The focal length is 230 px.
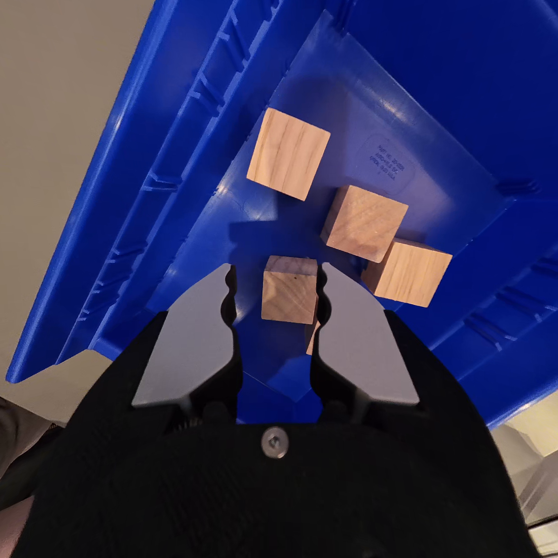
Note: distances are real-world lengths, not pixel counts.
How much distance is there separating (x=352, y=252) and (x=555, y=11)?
114 mm

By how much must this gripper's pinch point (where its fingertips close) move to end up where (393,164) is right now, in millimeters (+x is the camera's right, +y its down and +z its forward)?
(83, -76, 23)

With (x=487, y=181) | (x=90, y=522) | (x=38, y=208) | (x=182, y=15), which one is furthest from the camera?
(x=38, y=208)

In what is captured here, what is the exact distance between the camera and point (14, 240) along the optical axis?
209mm

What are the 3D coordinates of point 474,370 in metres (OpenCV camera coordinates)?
(0.111, 0.052, 0.133)

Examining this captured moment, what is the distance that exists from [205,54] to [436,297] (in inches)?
7.92

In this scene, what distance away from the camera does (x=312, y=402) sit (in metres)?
0.230

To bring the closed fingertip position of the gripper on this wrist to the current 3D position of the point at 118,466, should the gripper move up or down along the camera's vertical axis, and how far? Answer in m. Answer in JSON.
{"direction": "down", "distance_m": 0.044}

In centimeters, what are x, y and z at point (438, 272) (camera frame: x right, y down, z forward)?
(10.5, -0.4, 15.3)

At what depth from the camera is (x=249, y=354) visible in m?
0.234

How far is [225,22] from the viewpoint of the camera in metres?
0.089

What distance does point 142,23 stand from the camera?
0.151 meters

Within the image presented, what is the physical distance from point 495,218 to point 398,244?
0.304ft

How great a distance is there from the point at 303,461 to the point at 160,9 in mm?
127

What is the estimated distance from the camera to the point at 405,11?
11.3 centimetres

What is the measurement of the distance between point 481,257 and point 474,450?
0.163 meters

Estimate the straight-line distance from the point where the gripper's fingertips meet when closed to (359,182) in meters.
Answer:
0.094

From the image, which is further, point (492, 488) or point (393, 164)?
point (393, 164)

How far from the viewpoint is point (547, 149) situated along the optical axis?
124mm

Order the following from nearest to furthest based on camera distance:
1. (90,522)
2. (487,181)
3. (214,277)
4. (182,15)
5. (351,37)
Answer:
(90,522) < (182,15) < (214,277) < (351,37) < (487,181)

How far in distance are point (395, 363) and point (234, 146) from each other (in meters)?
0.160

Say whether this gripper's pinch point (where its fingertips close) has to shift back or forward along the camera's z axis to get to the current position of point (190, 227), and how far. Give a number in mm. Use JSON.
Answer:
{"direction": "forward", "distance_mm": 42}

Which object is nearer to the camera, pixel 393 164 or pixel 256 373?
pixel 393 164

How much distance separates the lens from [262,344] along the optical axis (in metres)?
0.229

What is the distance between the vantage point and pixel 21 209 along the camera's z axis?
0.653 ft

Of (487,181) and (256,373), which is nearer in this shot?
(487,181)

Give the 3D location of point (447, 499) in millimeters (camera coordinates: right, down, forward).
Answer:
(31, 40, 42)
